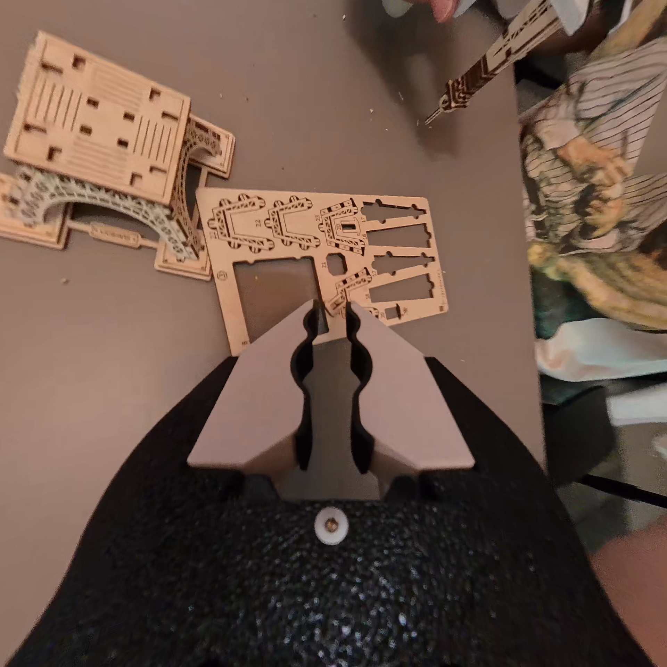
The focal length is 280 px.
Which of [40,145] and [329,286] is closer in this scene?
[40,145]

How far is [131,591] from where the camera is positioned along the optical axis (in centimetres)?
4.2

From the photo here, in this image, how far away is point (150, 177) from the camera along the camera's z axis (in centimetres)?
10.8

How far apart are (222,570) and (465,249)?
26.0 centimetres

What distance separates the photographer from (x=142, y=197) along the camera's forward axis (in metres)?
0.107

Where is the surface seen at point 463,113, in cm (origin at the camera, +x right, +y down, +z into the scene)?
(11.6, -19.6, 24.9)

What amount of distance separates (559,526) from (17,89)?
9.33 inches

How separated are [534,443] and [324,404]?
8.92 inches

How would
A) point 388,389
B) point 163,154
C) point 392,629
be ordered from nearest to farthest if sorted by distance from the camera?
point 392,629, point 388,389, point 163,154

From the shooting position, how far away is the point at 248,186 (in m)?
0.162

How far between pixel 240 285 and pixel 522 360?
0.263 metres

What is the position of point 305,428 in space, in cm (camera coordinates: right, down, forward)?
(-0.7, 2.5, 7.2)

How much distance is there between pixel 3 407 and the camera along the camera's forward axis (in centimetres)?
11.2

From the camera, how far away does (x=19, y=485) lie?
113mm

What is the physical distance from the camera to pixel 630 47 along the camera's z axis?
270mm

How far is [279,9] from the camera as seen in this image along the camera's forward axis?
176mm

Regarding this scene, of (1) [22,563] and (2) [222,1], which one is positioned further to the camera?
(2) [222,1]

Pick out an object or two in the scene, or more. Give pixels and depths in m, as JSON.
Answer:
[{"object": "flat wooden parts sheet", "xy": [396, 213], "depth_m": 0.210}, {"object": "grey worktop", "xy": [108, 343], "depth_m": 0.129}]
